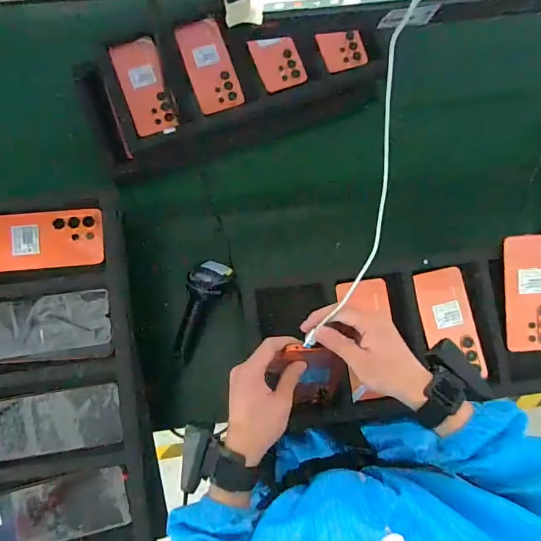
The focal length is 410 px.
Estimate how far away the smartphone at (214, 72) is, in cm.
71.3
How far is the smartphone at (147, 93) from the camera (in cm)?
70.2
